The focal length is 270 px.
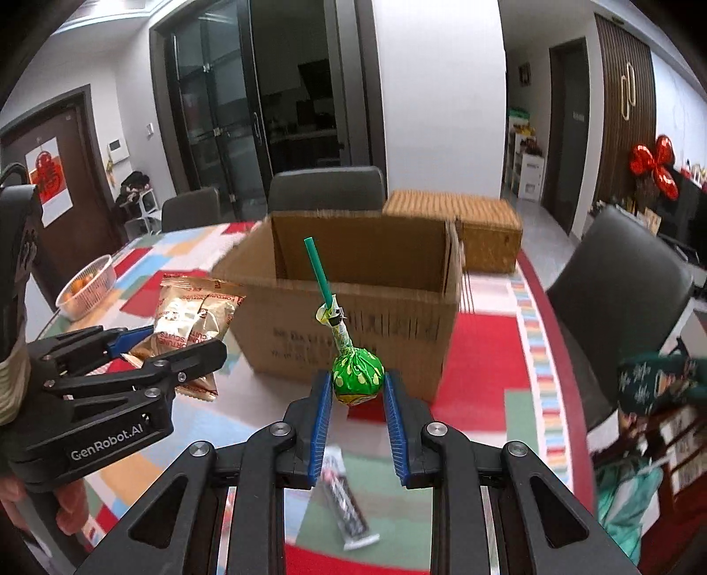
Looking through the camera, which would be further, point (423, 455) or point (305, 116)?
point (305, 116)

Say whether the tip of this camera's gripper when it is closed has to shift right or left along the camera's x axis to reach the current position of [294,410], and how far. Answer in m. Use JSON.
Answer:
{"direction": "left", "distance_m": 0.023}

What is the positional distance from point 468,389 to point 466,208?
13.13 inches

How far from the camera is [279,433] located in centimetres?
7.3

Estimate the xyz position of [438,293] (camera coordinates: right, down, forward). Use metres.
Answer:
(0.106, -0.015, 0.347)

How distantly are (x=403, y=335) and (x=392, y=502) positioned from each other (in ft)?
0.52

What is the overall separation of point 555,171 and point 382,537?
11.911 ft

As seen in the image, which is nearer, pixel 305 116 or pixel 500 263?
pixel 500 263

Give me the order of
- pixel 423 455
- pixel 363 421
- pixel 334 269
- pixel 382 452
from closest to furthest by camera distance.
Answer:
1. pixel 423 455
2. pixel 382 452
3. pixel 363 421
4. pixel 334 269

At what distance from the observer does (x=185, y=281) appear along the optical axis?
0.16 m

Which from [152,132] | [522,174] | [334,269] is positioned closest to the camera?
[334,269]

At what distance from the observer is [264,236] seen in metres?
0.33

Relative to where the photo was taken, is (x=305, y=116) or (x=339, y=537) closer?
(x=339, y=537)

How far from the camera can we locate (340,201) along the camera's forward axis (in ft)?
2.48

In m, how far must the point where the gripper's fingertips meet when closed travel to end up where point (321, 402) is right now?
0.04

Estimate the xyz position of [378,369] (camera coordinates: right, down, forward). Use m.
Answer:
(0.009, 0.028, 0.115)

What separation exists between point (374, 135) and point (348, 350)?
134.6cm

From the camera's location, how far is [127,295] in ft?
1.73

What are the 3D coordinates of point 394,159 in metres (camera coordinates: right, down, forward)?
(0.184, -0.728, 1.216)

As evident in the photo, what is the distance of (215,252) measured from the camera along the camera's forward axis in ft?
2.03

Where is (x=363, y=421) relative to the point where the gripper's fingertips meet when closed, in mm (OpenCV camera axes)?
(5, 88, 144)

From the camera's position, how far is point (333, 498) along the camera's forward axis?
199 mm

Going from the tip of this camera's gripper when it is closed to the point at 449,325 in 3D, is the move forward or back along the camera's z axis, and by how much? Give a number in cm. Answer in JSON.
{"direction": "forward", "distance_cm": 6.5}

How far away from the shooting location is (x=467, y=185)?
3.980 ft

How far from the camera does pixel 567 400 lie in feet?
0.81

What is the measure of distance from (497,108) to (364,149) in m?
0.75

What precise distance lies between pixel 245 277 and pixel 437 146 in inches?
47.97
